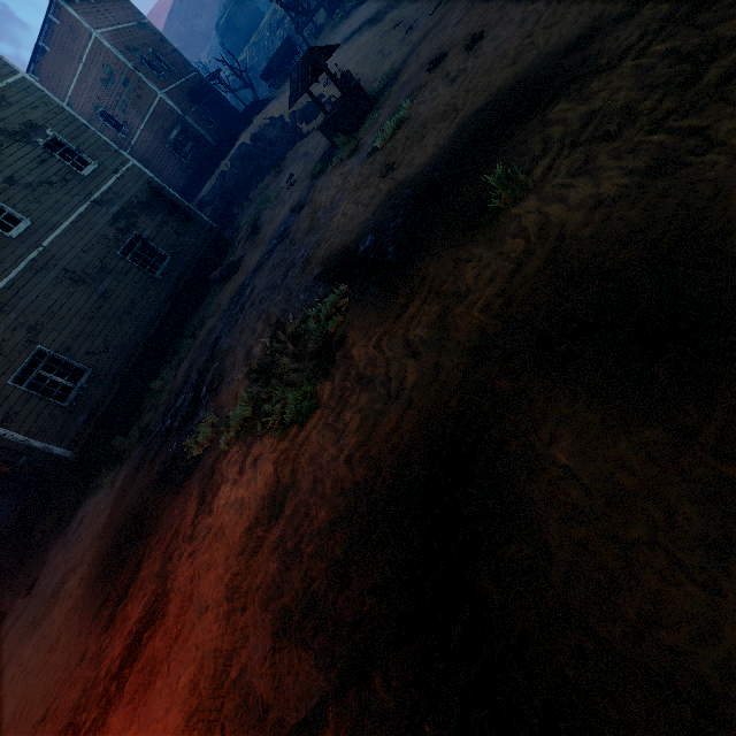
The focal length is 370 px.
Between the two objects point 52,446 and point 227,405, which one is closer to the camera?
point 227,405

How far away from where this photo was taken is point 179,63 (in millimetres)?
27828

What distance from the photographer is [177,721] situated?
347 cm

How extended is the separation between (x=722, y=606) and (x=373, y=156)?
9.21 meters

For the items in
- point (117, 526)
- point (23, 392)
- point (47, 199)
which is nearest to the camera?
point (117, 526)

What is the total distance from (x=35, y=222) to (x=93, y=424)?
23.6 feet

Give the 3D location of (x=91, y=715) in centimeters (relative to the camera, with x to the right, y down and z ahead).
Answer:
(-347, 436, 462)

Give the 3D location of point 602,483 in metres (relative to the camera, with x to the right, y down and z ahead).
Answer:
(1.33, 0.66, 2.09)

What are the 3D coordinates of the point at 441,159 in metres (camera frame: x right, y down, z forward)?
(1.17, -3.33, 5.88)

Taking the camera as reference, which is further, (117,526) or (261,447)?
(117,526)

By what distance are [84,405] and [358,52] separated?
1980cm

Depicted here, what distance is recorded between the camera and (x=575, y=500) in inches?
84.4

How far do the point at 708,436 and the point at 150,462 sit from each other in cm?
978

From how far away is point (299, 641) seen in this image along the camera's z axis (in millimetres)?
2994

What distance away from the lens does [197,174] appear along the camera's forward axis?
27.8 meters

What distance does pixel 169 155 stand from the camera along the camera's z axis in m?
26.8

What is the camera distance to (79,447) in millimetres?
11180

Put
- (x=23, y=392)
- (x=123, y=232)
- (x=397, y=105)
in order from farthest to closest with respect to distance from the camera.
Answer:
(x=123, y=232) → (x=23, y=392) → (x=397, y=105)

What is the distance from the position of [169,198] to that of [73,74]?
16.2 metres

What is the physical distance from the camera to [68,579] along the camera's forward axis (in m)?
8.27

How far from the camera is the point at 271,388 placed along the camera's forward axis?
5.65 meters

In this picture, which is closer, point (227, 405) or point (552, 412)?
point (552, 412)

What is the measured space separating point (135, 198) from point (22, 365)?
27.4ft
